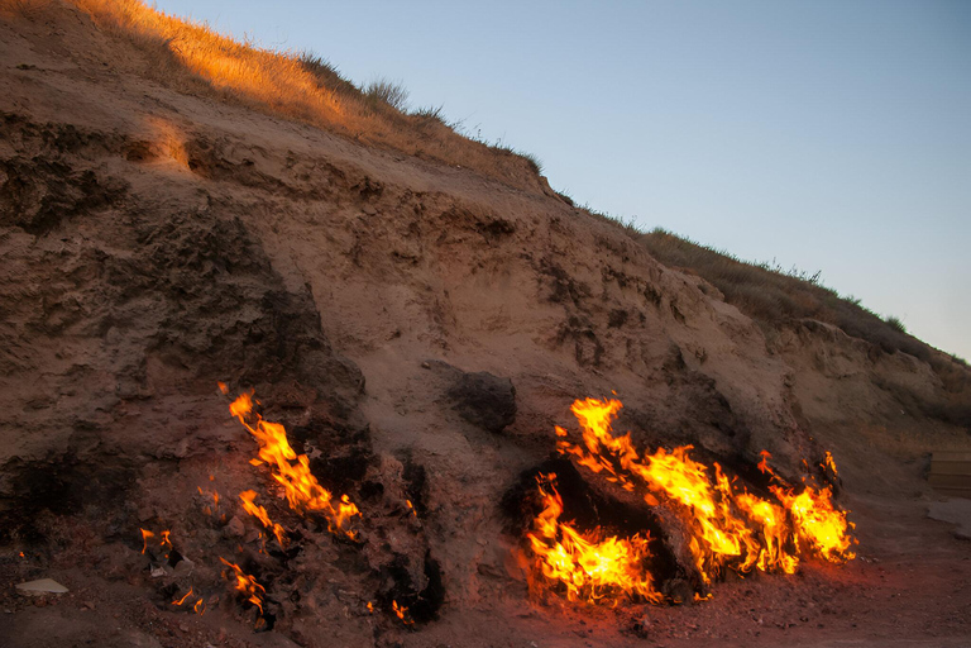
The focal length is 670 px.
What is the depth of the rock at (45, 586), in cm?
356.8
